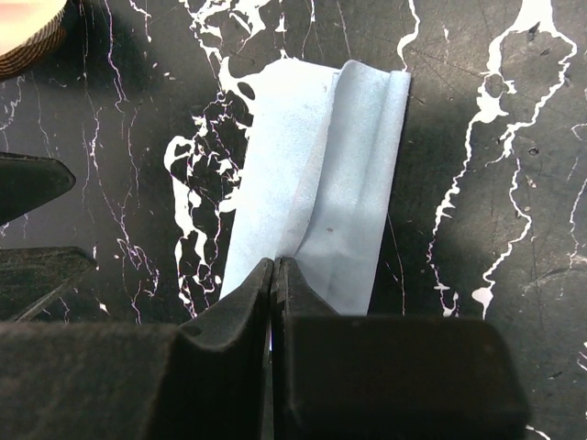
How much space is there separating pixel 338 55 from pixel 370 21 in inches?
0.61

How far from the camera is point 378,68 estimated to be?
0.430 feet

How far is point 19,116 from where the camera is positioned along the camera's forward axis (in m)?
0.21

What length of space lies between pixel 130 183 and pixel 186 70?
0.07 m

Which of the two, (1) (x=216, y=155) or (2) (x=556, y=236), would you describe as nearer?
(2) (x=556, y=236)

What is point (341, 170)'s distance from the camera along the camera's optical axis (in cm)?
14.6

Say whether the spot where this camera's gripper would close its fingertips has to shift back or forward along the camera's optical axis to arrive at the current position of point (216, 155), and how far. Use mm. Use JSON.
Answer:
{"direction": "forward", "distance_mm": 18}

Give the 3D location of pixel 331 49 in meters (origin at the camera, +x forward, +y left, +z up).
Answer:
(0.136, -0.014, 0.066)

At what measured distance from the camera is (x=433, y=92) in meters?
0.13

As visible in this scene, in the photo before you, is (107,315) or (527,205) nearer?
(527,205)

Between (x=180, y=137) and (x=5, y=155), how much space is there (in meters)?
0.07

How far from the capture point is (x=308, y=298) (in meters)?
0.10

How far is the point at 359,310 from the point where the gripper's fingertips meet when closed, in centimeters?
4.4

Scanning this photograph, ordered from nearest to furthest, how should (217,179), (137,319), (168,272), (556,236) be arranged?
(556,236)
(217,179)
(168,272)
(137,319)

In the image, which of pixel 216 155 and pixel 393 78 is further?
pixel 216 155

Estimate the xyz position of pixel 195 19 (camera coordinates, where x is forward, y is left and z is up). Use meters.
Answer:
(0.154, 0.042, 0.088)

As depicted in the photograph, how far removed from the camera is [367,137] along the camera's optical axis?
0.455 ft

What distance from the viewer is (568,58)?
0.359 ft

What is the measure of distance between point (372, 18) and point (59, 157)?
19.0cm

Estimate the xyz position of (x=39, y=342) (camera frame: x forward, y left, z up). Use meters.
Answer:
(0.033, 0.023, -0.011)

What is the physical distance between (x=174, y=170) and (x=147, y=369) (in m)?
0.16

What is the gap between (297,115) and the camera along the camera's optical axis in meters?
0.15

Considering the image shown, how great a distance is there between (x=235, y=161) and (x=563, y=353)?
0.497 feet

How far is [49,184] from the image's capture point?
0.16 m

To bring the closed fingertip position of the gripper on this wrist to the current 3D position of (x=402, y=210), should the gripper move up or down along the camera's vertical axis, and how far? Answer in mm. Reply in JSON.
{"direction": "up", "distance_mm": 22}

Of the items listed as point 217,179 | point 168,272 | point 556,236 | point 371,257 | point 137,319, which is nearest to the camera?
point 556,236

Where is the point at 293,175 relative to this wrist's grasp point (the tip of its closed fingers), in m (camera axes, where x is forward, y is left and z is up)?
(0.006, -0.008, 0.037)
